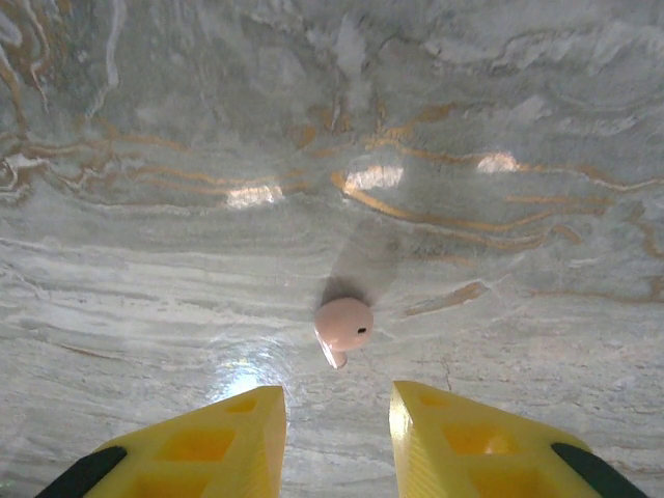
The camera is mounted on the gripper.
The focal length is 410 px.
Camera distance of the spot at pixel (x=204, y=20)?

approx. 73 millimetres

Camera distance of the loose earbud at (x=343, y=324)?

approx. 114 millimetres

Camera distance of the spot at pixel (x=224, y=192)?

approx. 99 millimetres

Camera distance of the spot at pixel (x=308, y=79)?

approx. 78 millimetres

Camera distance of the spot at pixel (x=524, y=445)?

approx. 62 millimetres

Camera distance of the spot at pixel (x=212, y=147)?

approx. 91 millimetres

